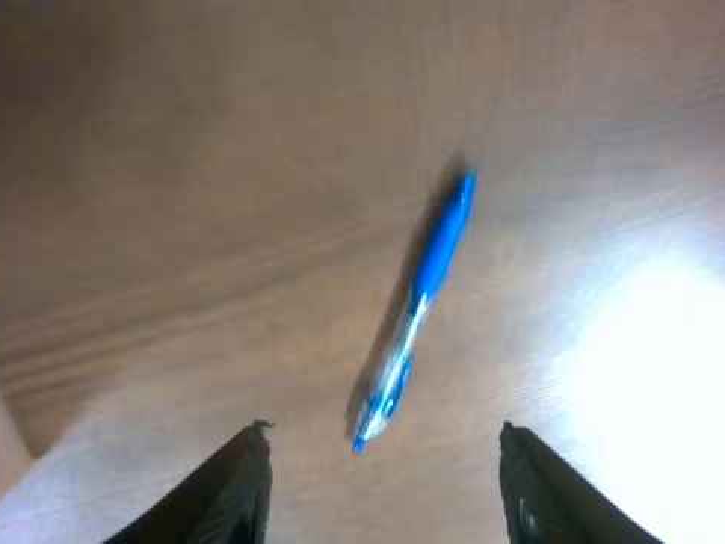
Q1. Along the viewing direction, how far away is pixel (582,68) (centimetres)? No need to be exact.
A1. 19 centimeters

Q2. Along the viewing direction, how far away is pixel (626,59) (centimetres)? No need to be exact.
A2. 19 centimeters

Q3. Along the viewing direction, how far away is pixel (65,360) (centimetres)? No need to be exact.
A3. 24 centimeters

